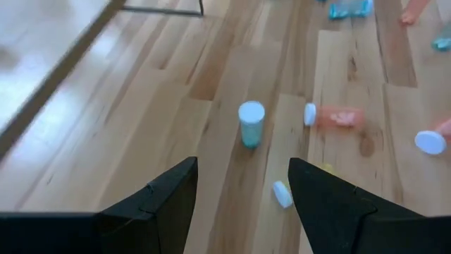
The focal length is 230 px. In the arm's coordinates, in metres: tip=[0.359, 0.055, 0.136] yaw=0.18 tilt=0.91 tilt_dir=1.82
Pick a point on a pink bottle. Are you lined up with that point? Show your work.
Pink bottle: at (325, 116)
Spot straight below the gripper: (250, 224)
Error right in the image ≈ 0.098 m
Error up in the image ≈ 0.119 m
Image right, in the arm's axes = (cos(yaw), sin(yaw)) = (cos(0.18), sin(0.18)) = (0.984, 0.179)
Image up, in the arm's axes = (-sin(yaw), cos(yaw)) = (-0.179, 0.984)
Move = error right × image right + error up × image up = 0.098 × (0.984, 0.179) + 0.119 × (-0.179, 0.984) = (0.075, 0.135) m
Target = tip + move = (0.359, 0.055) + (0.075, 0.135) = (0.434, 0.190) m
Length of the move = √(0.075² + 0.135²) = 0.154 m
Lined up (within 0.02 m)? 0.154 ≥ 0.02, so no
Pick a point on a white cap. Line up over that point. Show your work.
White cap: at (430, 140)
Spot straight below the gripper: (250, 224)
Error right in the image ≈ 0.199 m
Error up in the image ≈ 0.078 m
Image right, in the arm's axes = (cos(yaw), sin(yaw)) = (cos(0.18), sin(0.18)) = (0.984, 0.179)
Image up, in the arm's axes = (-sin(yaw), cos(yaw)) = (-0.179, 0.984)
Move = error right × image right + error up × image up = 0.199 × (0.984, 0.179) + 0.078 × (-0.179, 0.984) = (0.182, 0.112) m
Target = tip + move = (0.359, 0.055) + (0.182, 0.112) = (0.541, 0.167) m
Length of the move = √(0.182² + 0.112²) = 0.214 m
Lined up already (within 0.02 m)? 0.214 ≥ 0.02, so no
